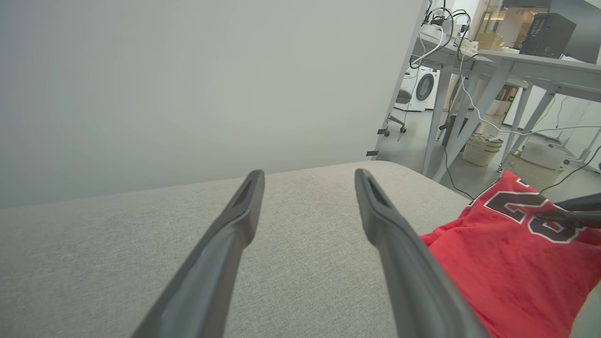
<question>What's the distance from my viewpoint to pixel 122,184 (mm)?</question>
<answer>545</answer>
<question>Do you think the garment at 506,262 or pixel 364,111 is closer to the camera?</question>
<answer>garment at 506,262</answer>
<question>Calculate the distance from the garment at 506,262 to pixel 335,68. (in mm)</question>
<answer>588</answer>
